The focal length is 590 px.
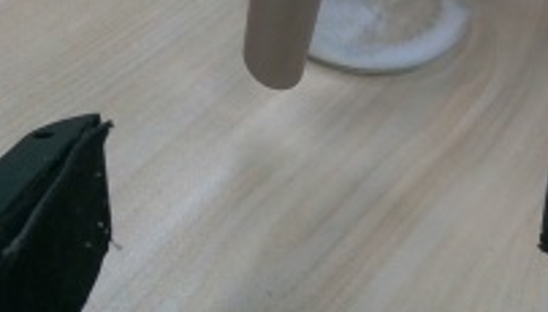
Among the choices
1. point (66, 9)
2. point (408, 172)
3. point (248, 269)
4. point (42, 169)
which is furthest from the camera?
point (66, 9)

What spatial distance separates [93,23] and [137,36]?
0.61 inches

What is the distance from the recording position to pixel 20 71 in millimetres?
177

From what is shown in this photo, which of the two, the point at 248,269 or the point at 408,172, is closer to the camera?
the point at 248,269

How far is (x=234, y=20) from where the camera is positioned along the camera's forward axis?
7.84 inches

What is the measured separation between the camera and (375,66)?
0.19 metres

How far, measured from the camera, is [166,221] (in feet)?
0.51

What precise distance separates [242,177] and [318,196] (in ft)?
0.07

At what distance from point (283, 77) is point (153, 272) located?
0.193 feet

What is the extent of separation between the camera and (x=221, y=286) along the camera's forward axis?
148 millimetres

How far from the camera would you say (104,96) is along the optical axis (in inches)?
6.91

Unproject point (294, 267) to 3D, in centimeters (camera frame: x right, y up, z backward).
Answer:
(0.5, -2.8, -15.2)

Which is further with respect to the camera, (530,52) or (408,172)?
(530,52)

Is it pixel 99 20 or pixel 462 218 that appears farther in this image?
pixel 99 20

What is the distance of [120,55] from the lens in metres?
0.18

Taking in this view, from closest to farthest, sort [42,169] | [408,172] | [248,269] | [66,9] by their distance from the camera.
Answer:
[42,169] < [248,269] < [408,172] < [66,9]

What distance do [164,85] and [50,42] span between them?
0.04 meters

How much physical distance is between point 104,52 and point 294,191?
0.249 feet

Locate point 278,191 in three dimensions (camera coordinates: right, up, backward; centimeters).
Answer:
(0.1, -0.9, -16.4)

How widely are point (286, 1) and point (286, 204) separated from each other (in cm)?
5.7

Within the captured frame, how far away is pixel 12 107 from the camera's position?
0.17m

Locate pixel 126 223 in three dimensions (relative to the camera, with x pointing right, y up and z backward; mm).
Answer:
(-38, -17, -154)

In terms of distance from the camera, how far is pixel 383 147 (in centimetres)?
17.6
